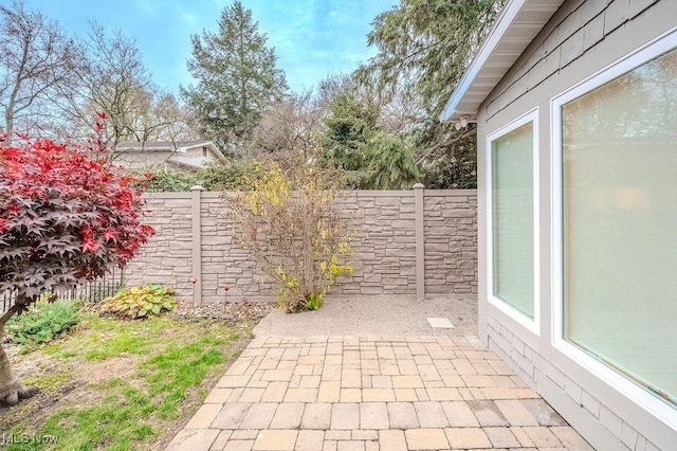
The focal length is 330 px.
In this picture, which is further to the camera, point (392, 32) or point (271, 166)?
point (392, 32)

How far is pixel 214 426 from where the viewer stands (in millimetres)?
2551

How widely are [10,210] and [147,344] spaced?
239 centimetres

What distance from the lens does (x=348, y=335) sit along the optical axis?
450 cm

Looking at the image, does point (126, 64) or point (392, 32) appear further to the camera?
point (126, 64)

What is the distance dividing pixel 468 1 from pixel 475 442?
865 cm

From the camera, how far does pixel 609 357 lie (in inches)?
86.9

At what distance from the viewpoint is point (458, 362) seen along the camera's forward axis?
3586 mm

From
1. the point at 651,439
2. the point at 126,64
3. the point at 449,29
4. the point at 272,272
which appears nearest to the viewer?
the point at 651,439

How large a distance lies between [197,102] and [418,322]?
1820cm

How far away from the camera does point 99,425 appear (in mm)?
2646

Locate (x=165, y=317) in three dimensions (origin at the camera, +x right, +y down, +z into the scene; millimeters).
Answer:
(-2837, 1501, 5488)

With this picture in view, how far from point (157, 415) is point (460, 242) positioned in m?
5.31

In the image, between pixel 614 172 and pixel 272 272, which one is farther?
pixel 272 272

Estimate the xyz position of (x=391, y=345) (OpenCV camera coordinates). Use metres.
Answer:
(0.65, 1.47, 4.09)

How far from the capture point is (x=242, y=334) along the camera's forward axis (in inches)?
185

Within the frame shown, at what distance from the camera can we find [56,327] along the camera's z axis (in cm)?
464

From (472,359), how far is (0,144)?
16.7 ft

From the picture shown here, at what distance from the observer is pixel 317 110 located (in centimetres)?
1468

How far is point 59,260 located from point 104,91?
10660mm

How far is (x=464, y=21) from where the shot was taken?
771cm

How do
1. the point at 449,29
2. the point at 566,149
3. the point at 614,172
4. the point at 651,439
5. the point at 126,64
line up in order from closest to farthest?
the point at 651,439 → the point at 614,172 → the point at 566,149 → the point at 449,29 → the point at 126,64

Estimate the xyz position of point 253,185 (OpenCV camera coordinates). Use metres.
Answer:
(-1.43, -0.67, 5.63)
